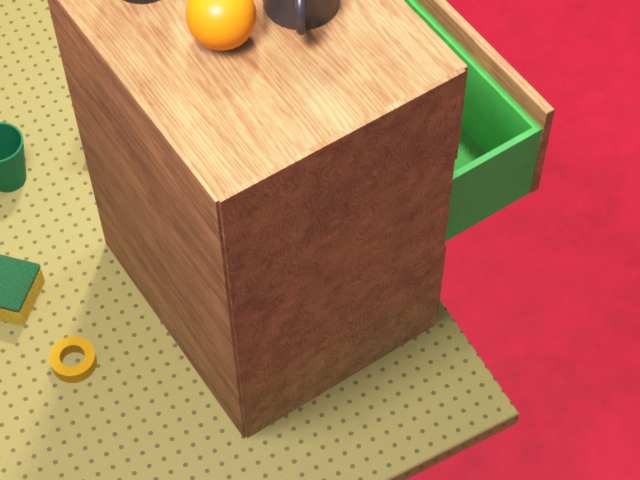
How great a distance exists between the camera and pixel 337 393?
5.711ft

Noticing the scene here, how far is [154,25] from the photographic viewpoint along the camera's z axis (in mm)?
1424

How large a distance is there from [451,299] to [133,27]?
1.383 m

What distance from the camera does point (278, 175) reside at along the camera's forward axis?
1.321 m

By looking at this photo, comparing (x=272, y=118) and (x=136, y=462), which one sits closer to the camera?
(x=272, y=118)

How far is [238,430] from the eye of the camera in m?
1.711

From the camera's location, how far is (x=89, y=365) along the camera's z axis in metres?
1.744

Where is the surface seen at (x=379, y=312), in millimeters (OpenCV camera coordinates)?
(72, 87, 1669)

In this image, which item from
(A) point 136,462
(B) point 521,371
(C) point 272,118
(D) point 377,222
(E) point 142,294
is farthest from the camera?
(B) point 521,371

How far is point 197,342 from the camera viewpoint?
5.476ft

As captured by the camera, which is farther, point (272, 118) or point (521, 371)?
point (521, 371)

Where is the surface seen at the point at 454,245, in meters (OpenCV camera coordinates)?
(0.268, 0.011, 2.759)

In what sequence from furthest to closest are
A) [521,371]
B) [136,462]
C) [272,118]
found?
1. [521,371]
2. [136,462]
3. [272,118]

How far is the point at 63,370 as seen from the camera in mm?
1740

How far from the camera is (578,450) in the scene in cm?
250.4

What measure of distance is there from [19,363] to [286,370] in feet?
1.213

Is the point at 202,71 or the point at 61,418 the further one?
the point at 61,418

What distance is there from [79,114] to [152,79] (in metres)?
0.267

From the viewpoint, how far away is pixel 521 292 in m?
2.695

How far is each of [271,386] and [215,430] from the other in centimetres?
11.9

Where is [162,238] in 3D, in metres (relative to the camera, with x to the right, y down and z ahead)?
(-0.178, -0.002, 1.561)

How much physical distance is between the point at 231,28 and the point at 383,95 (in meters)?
0.163

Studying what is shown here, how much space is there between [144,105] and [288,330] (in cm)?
33.8
